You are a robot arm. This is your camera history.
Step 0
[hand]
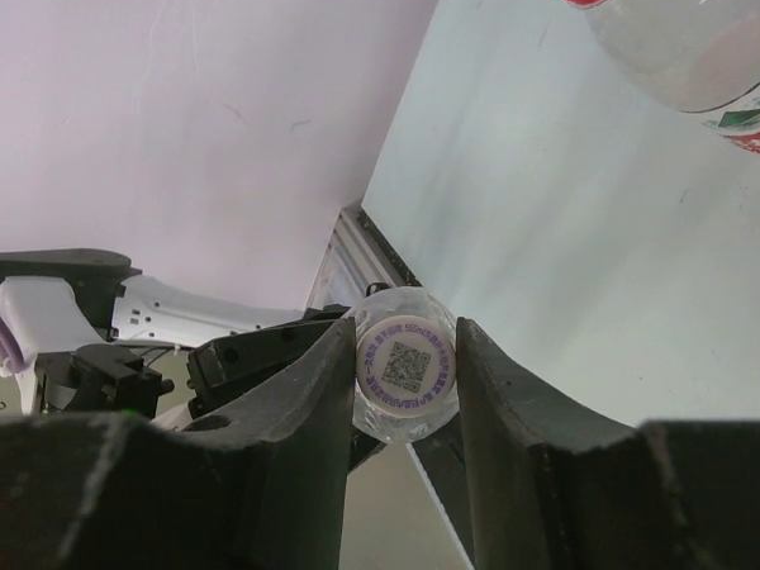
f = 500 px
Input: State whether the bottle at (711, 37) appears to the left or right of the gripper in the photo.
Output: right
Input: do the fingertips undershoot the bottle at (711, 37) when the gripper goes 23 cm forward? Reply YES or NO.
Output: NO
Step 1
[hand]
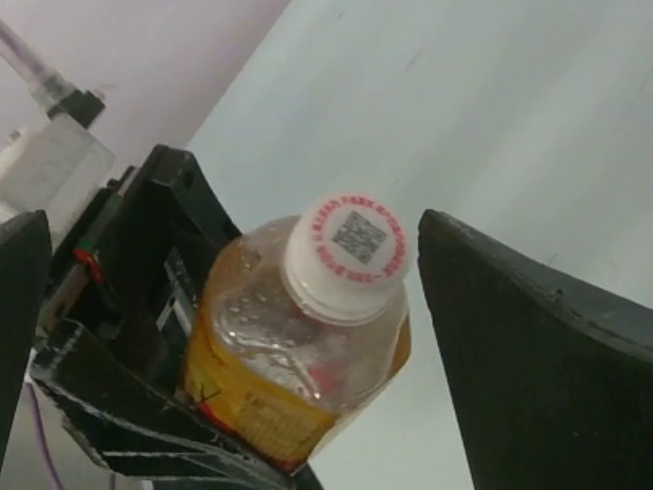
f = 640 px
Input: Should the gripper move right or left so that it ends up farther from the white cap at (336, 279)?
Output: left
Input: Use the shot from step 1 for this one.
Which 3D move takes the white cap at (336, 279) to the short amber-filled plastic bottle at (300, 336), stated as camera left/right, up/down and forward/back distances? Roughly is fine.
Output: 1 cm to the left, then 2 cm down, then 1 cm forward
